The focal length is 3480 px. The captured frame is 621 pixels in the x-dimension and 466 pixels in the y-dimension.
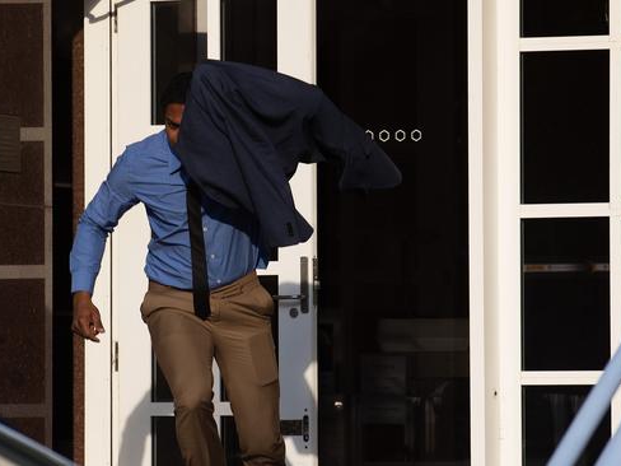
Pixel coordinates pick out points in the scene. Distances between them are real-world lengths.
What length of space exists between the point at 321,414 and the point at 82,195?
6584mm

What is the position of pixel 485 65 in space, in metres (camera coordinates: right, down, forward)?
(0.73, -0.69, 14.43)

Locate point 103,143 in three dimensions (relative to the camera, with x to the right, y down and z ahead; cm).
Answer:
(-88, -38, 1490)

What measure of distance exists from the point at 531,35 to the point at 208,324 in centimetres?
303

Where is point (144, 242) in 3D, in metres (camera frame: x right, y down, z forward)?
(-0.71, 0.04, 14.83)

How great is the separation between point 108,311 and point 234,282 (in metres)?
3.16

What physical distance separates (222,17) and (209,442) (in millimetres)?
3539

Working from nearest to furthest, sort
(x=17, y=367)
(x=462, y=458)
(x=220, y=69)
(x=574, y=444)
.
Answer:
(x=574, y=444)
(x=220, y=69)
(x=17, y=367)
(x=462, y=458)

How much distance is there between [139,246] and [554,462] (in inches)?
352

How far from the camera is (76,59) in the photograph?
1499 centimetres

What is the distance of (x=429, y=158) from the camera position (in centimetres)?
2135

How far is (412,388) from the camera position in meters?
21.2

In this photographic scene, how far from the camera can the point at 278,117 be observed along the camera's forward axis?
1149 centimetres

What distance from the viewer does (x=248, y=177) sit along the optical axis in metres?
11.2

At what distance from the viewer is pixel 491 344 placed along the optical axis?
14268 millimetres

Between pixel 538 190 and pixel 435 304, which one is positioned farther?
pixel 435 304

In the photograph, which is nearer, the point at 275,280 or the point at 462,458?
the point at 275,280

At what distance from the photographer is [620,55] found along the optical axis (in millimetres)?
13998

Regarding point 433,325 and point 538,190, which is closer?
point 538,190

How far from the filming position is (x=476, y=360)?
14.6m

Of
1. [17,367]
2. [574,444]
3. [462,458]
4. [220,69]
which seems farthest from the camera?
[462,458]

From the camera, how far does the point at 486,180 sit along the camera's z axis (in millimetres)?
14408

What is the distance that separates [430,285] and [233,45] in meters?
7.12
